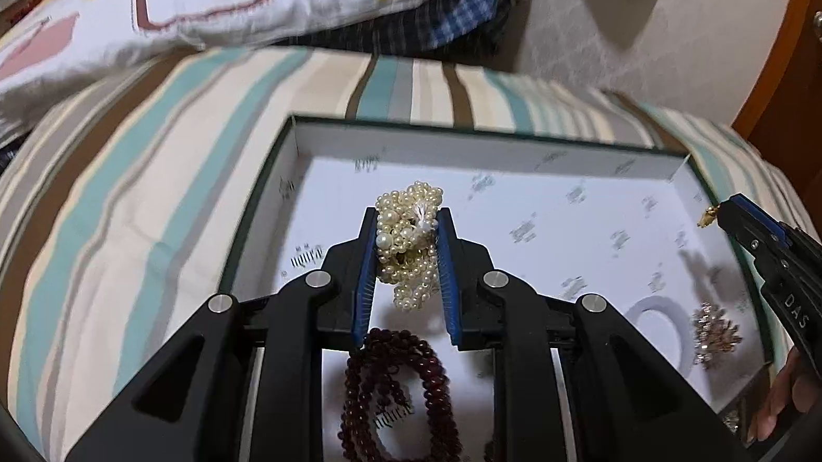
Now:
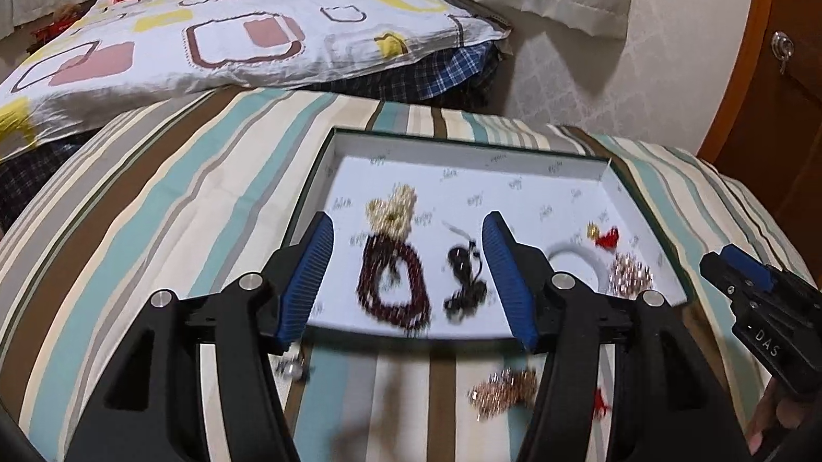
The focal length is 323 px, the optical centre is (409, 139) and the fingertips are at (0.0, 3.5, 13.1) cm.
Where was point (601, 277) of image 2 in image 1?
[687, 344]
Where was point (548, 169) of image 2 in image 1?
[615, 170]
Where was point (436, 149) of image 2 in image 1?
[459, 145]
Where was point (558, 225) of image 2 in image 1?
[634, 261]
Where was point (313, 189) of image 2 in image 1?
[259, 225]
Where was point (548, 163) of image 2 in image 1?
[616, 162]
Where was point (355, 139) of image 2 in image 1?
[328, 131]
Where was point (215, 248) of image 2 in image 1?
[129, 334]
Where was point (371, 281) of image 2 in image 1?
[362, 419]
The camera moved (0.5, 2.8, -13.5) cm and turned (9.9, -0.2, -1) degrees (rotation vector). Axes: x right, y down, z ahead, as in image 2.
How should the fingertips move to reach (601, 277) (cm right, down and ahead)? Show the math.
Same point in image 1: (687, 344)
Lens distortion: too large to triangulate
Depth by eye ≈ 22.3 cm
Right of the camera ≈ 16.6 cm
Down from the camera ≈ 11.9 cm
From the fingertips = (right, down, depth) - fingertips = (16.6, 11.9, 22.3) - (0.0, 3.5, 13.1) = (16.6, 8.4, 9.2) cm
Between the fingers? no
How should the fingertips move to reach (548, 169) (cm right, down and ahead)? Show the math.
Same point in image 1: (615, 170)
Lens distortion: too large to triangulate
Depth by eye ≈ 34.3 cm
Right of the camera ≈ 15.9 cm
Down from the camera ≈ 3.4 cm
From the fingertips = (right, down, depth) - fingertips = (15.9, 3.4, 34.3) - (0.0, 3.5, 13.1) = (15.9, -0.1, 21.2) cm
Between the fingers? no
